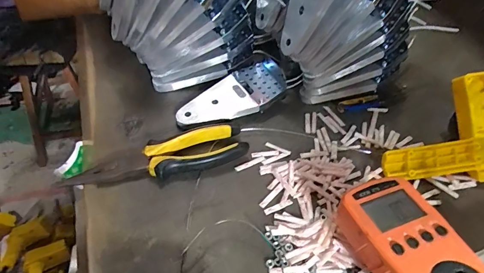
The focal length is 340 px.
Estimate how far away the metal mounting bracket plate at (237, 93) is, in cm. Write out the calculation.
Edges: (175, 117), (284, 77)
Real span across the view ≈ 14.6 cm
Span in pixels = √((284 − 175)² + (117 − 77)²) = 116 px
Depth = focal length × real span / span in pixels = 340 × 14.6 / 116 = 42.8 cm
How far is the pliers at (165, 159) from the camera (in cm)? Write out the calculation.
Edges: (56, 184), (237, 140)
Real span across the view ≈ 19.4 cm
Span in pixels = √((237 − 56)² + (184 − 140)²) = 186 px
Depth = focal length × real span / span in pixels = 340 × 19.4 / 186 = 35.5 cm
